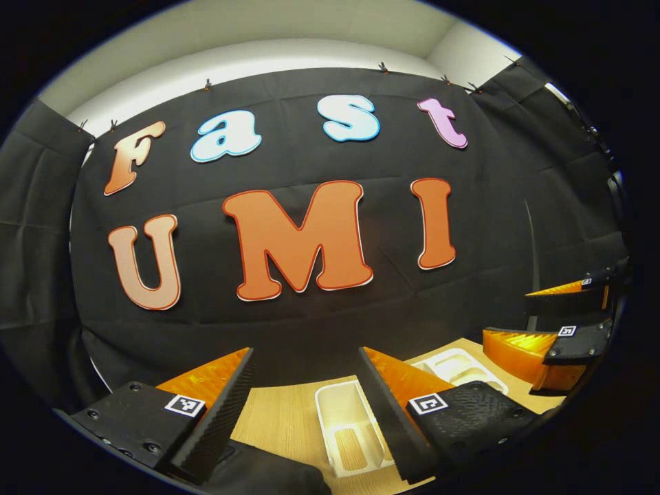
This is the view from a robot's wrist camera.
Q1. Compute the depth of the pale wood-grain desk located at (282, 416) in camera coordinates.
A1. 429 mm

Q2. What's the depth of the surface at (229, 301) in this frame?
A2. 535 mm

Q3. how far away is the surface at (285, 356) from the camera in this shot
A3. 571 mm

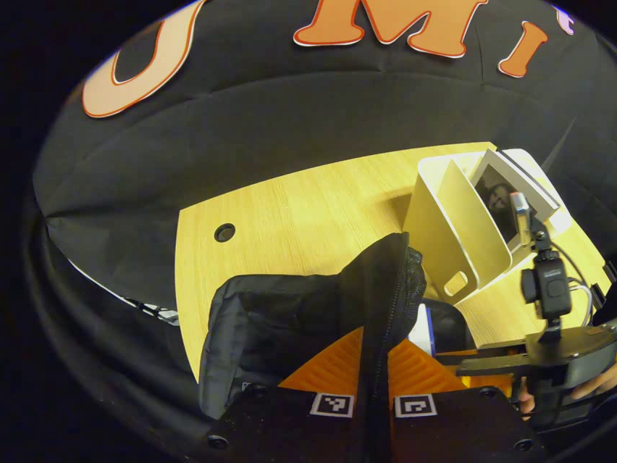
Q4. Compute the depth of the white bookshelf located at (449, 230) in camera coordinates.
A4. 292 mm

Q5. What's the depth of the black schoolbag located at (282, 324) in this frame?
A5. 311 mm

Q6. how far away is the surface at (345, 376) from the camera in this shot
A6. 84 mm

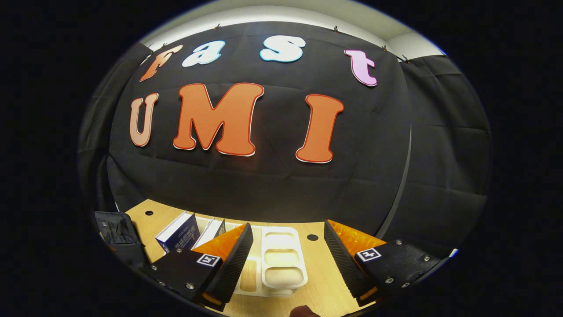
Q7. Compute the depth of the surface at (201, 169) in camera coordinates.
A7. 543 mm

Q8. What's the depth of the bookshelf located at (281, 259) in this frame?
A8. 267 mm

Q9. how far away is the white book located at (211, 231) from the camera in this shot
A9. 259 mm

